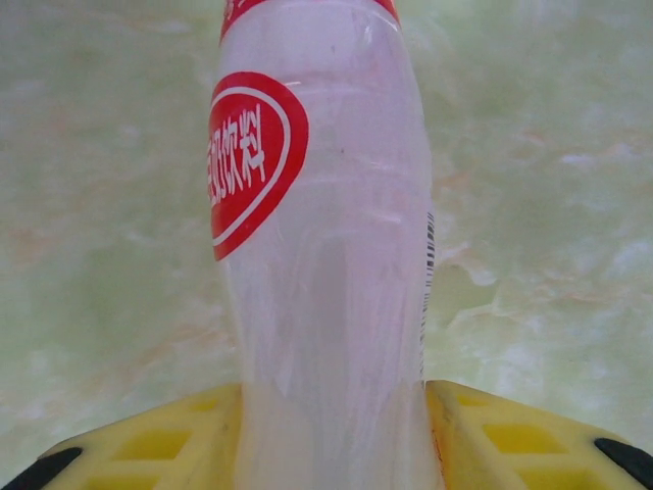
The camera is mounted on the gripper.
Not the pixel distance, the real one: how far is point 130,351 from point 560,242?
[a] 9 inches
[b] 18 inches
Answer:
[a] 9 inches
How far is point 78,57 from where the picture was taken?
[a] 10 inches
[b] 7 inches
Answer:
[a] 10 inches
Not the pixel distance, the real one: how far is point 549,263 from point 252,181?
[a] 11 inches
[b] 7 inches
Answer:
[b] 7 inches
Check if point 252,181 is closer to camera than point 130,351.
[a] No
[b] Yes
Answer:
[b] Yes
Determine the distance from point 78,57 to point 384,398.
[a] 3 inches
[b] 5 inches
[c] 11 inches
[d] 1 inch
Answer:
[c] 11 inches
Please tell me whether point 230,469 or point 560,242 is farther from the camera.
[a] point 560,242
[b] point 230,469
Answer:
[a] point 560,242
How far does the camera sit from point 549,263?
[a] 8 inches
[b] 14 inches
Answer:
[a] 8 inches
